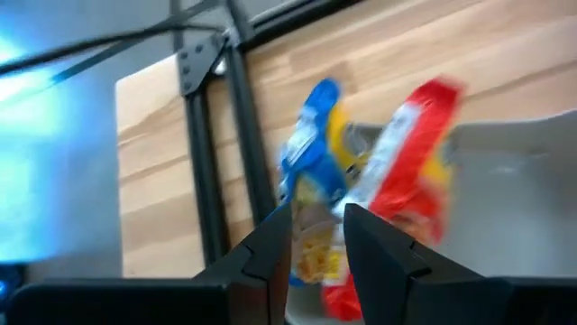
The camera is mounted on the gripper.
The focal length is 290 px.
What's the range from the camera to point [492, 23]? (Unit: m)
Maybe 0.254 metres.
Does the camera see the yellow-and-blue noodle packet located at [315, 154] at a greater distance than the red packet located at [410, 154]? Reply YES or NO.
YES.
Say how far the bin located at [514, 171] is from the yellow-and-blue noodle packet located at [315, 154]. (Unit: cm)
Around 16.8 centimetres, point to point.
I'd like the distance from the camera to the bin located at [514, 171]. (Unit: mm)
220 millimetres, roughly.
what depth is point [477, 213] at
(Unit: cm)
22.1 centimetres.
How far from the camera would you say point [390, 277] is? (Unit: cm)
It's 6.6 centimetres away.
